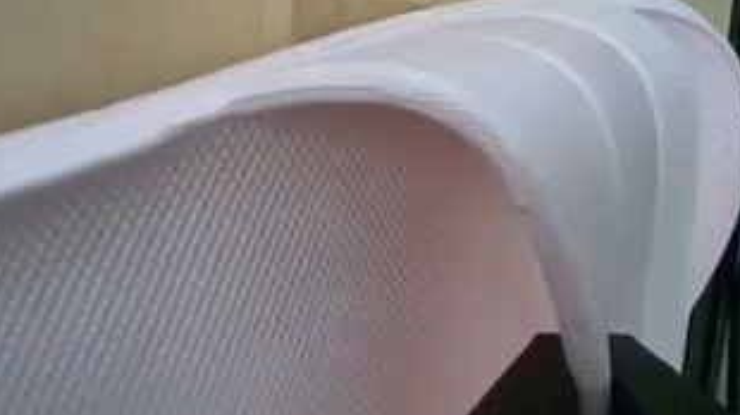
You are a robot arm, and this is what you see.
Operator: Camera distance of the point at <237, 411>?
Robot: The point at <237, 411> sits 5.6 inches from the camera.
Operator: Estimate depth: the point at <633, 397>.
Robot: From the lens, the point at <633, 397> is about 3.1 inches away.
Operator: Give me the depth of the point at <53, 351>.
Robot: Relative to the camera, the point at <53, 351> sits at a depth of 4.9 inches.
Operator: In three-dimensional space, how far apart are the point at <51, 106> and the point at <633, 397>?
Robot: Going straight from the point at <51, 106> to the point at <633, 397> covers 4.3 inches.
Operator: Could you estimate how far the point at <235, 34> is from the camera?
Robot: The image puts the point at <235, 34> at a depth of 6.1 inches.
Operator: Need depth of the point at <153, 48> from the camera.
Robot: Relative to the camera, the point at <153, 48> sits at a depth of 5.8 inches.
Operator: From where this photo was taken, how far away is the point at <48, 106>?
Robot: Measured from the camera, the point at <48, 106> is 5.6 inches away.
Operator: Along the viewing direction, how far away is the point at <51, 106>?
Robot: The distance from the camera to the point at <51, 106> is 5.6 inches.
